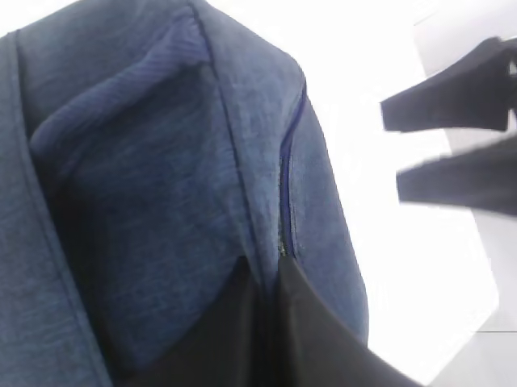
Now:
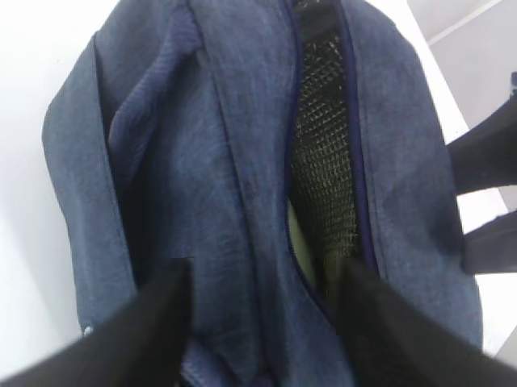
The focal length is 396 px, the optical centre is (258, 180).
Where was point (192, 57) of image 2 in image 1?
moved
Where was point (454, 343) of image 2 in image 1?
on the gripper
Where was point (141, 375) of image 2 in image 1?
on the gripper
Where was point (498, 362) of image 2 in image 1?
on the gripper
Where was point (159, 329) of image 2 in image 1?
on the gripper
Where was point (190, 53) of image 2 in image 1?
moved
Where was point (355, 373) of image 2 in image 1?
on the gripper
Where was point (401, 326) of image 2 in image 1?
on the gripper
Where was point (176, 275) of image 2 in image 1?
on the gripper
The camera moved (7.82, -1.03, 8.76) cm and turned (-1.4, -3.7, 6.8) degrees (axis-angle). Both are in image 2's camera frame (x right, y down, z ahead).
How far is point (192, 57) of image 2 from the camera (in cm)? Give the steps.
Match in image 1: it moved, so can't triangulate
Estimated depth ≈ 11.0 cm
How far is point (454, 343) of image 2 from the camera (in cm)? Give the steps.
Match in image 1: it moves with the camera, so can't triangulate
Estimated depth ≈ 7.4 cm
